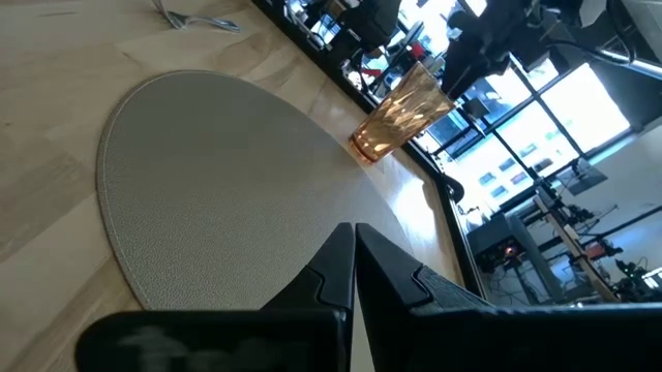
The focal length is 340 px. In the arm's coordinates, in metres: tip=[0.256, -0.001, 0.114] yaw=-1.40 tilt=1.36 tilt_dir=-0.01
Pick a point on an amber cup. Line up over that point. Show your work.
Amber cup: pixel (412, 107)
Spot straight below the gripper: below the image
Gap right in the image ≈ 0.158 m
Gap up in the image ≈ 0.381 m
Image right, in the arm's axes = (cos(yaw), sin(yaw)) = (cos(-1.40), sin(-1.40)) = (0.170, -0.985)
Image up, in the arm's axes = (-sin(yaw), cos(yaw)) = (0.985, 0.170)
Move = gap right × image right + gap up × image up = 0.158 × (0.170, -0.985) + 0.381 × (0.985, 0.170) = (0.402, -0.091) m
New position = tip + move = (0.256, -0.001) + (0.402, -0.091) = (0.658, -0.092) m
Length of the move = √(0.402² + (-0.091)²) = 0.412 m
Lined up before moving (within 0.02 m)? 0.412 ≥ 0.02, so no
